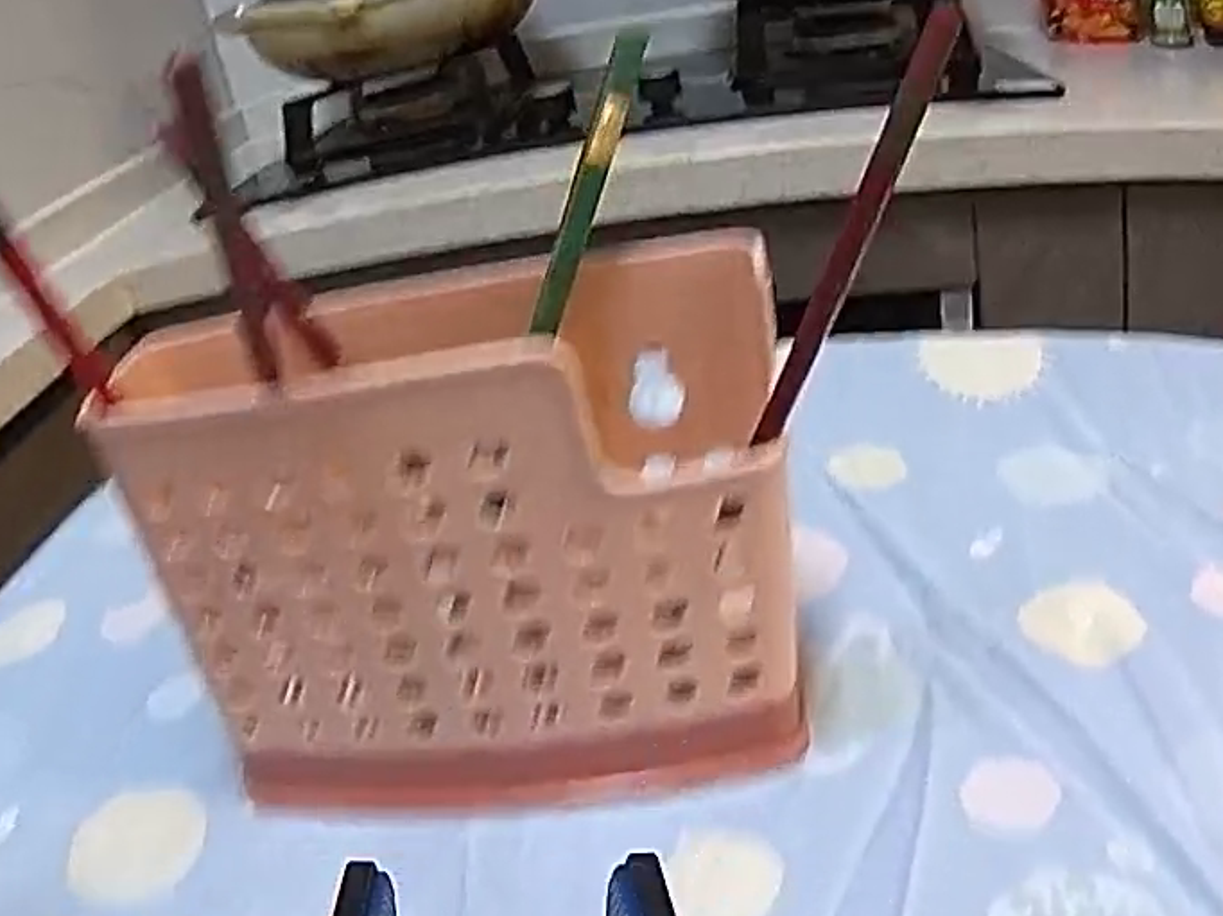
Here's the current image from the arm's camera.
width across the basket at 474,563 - 17.7 centimetres
